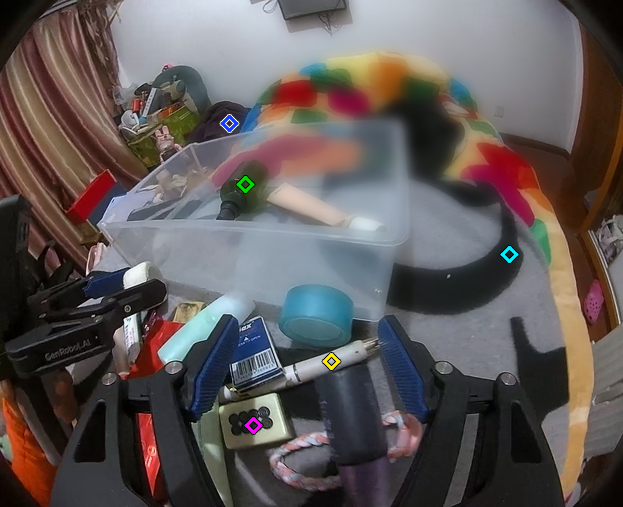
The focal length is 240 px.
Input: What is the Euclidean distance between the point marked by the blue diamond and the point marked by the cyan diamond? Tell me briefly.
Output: ~0.977 m
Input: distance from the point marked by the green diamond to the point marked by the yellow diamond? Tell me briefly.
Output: ~0.178 m
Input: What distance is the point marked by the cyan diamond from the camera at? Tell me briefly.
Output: 0.142 m, roughly.
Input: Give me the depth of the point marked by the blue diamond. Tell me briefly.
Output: Around 0.816 m.
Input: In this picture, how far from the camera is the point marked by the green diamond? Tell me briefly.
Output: Estimated at 0.221 m.
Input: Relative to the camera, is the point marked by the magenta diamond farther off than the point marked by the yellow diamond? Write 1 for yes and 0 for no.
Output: 0
